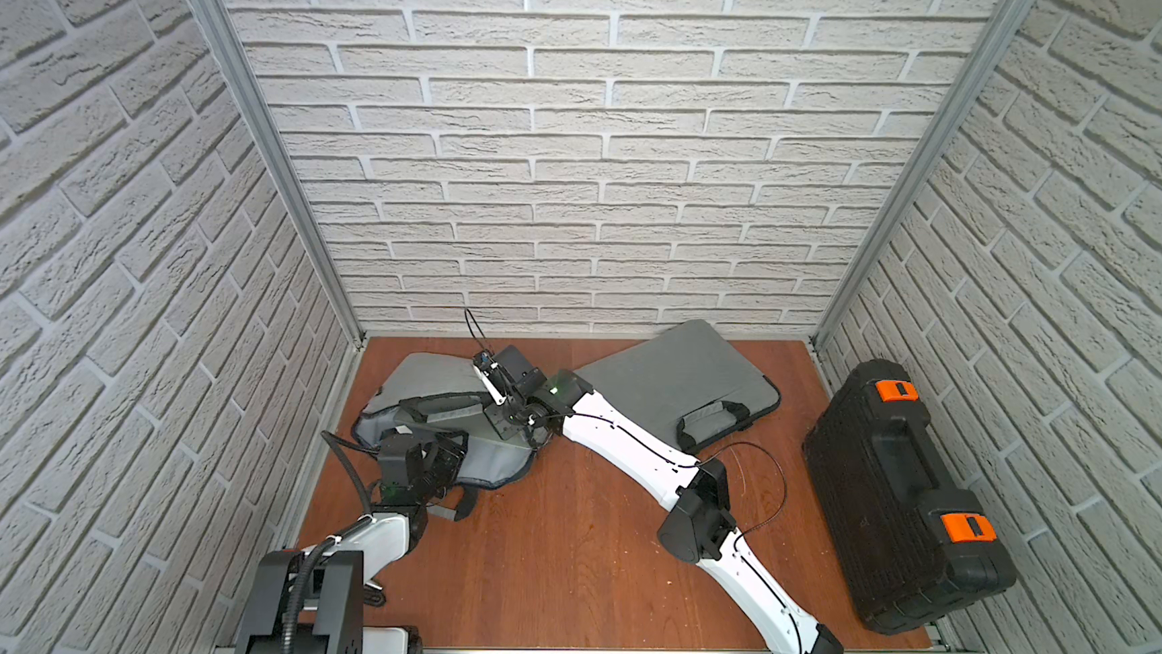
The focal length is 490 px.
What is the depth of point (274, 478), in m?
0.94
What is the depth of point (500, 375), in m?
0.70
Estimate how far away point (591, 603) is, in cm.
83.7
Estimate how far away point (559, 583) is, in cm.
85.4
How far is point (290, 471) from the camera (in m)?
0.99
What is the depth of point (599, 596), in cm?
84.4
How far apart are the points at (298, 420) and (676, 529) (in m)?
0.81
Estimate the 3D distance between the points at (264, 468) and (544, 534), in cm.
53.1
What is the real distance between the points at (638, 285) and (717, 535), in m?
0.68
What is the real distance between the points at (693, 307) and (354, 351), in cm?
87.6
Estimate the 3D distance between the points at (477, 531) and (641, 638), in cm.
34.2
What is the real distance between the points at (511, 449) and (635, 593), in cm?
34.3
